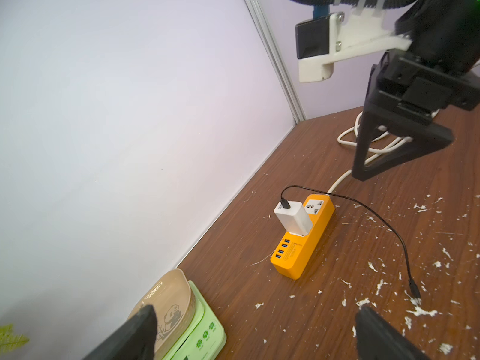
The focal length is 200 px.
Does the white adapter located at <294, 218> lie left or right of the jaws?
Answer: Right.
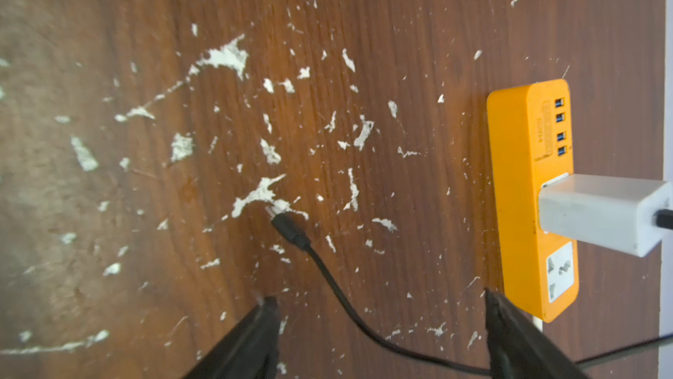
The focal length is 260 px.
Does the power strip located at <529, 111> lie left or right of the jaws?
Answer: Right.
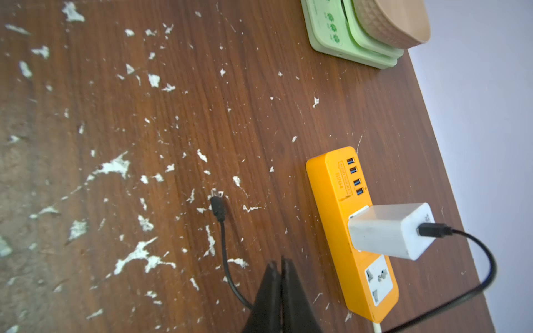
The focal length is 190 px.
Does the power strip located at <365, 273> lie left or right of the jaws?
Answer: Right.
